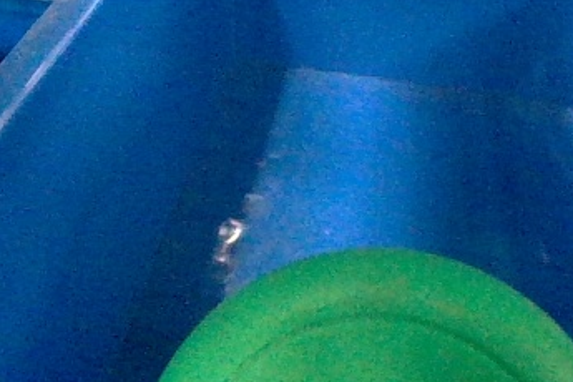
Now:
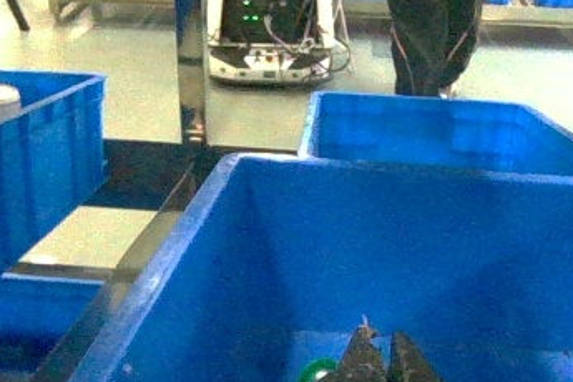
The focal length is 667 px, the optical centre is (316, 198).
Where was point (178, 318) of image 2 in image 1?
[123, 41]
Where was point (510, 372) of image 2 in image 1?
[530, 129]
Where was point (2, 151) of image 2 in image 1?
out of view
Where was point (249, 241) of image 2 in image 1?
out of view
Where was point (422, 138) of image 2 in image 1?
out of view
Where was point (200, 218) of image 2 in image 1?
out of view
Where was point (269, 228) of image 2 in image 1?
out of view
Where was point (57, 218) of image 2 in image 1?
out of view
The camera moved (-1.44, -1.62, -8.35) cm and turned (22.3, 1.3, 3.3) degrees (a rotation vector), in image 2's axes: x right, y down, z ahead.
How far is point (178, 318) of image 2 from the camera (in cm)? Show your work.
Match in image 1: (123, 41)
Lens distortion: small
Without the rotation = (123, 41) rotated by (-22.3, -1.3, -3.3) degrees = (107, 316)
Disparity in x = 107 - 178 = -71 px
Pixels from centre = 107 - 316 = -209 px
Depth = (focal length × move right - pixels from centre × move ahead) / disparity = (667 × (-1.44) - (-209) × (-8.35)) / (-71) = (-960.48 - 1745.15) / (-71) = -2705.63 / (-71) = 38.1 cm
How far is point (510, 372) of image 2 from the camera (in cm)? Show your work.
Match in image 1: (530, 129)
Lens distortion: small
Without the rotation = (530, 129) rotated by (-22.3, -1.3, -3.3) degrees = (523, 381)
Disparity in x = 523 - 510 = 13 px
Pixels from centre = 523 - 316 = 207 px
Depth = (focal length × move right - pixels from centre × move ahead) / disparity = (667 × (-1.44) - 207 × (-8.35)) / 13 = (-960.48 - (-1728.45)) / 13 = 767.97 / 13 = 59.1 cm
